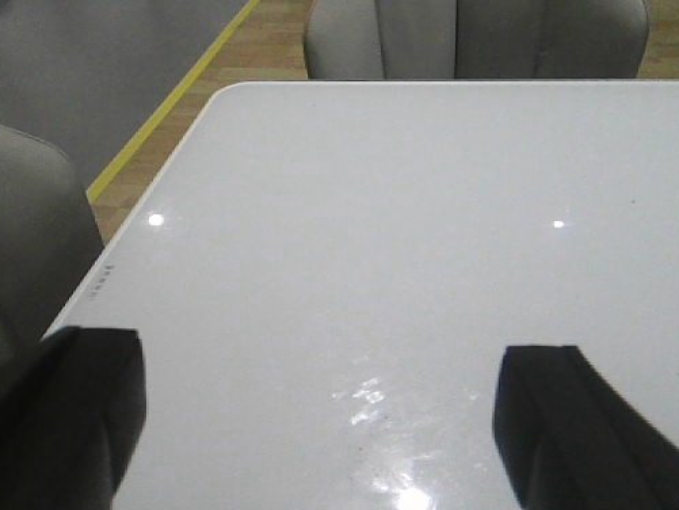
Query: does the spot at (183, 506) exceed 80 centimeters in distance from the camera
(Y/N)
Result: N
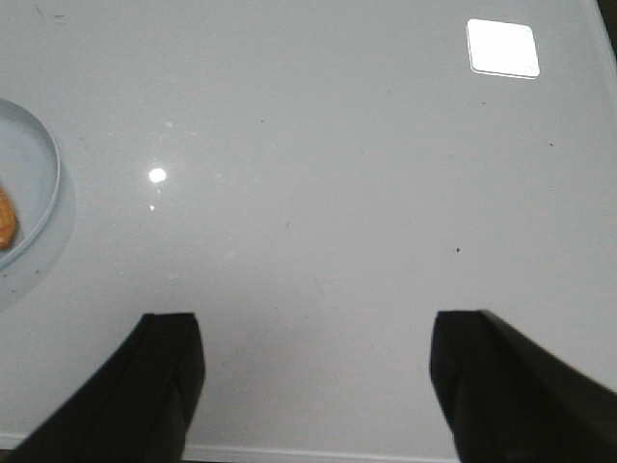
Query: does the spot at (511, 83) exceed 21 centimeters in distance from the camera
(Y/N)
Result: Y
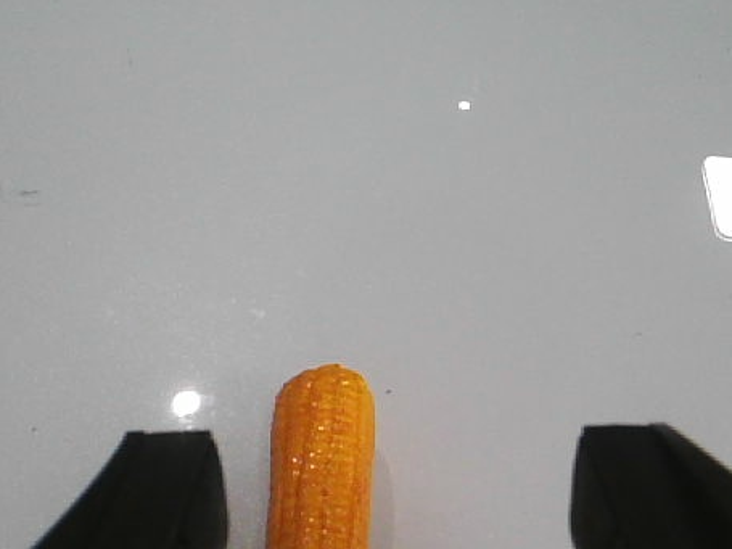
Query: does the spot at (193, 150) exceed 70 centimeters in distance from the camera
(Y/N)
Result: N
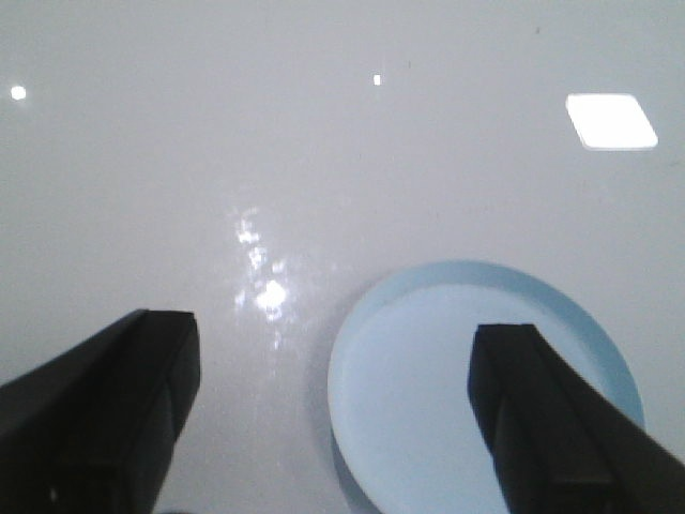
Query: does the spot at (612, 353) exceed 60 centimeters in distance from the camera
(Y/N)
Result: N
